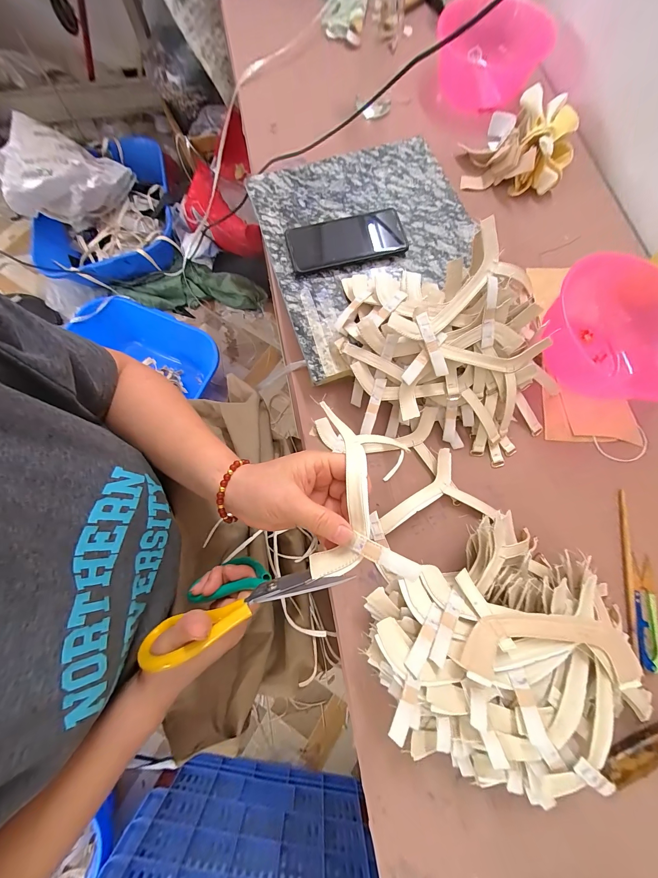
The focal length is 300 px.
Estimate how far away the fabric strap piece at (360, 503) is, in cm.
25.6
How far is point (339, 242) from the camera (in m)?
0.417
